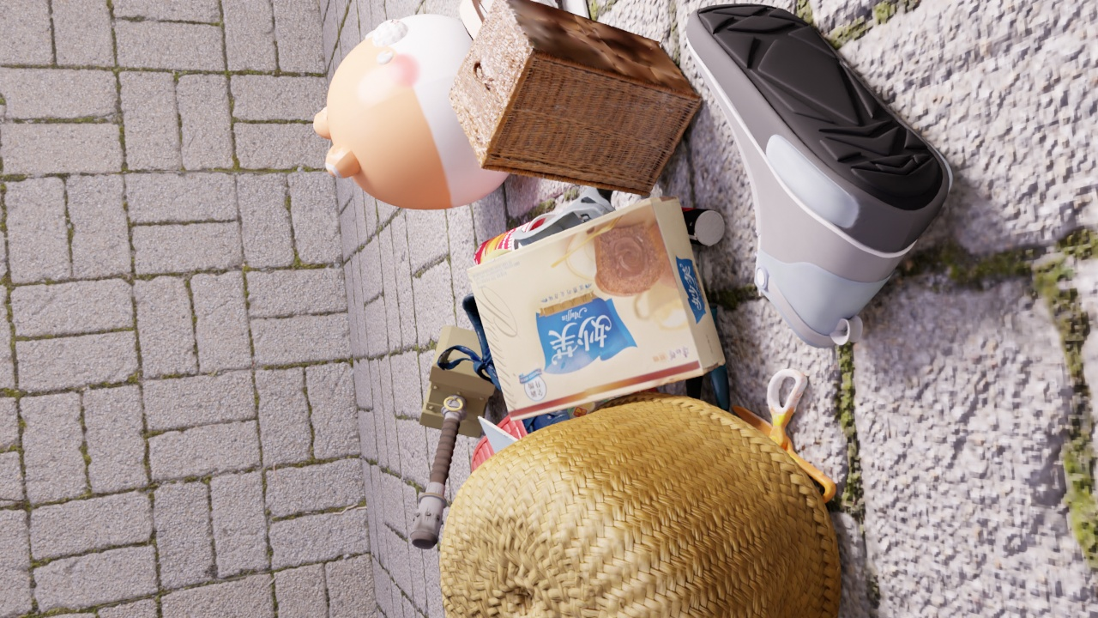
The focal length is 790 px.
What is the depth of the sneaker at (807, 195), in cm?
56.4
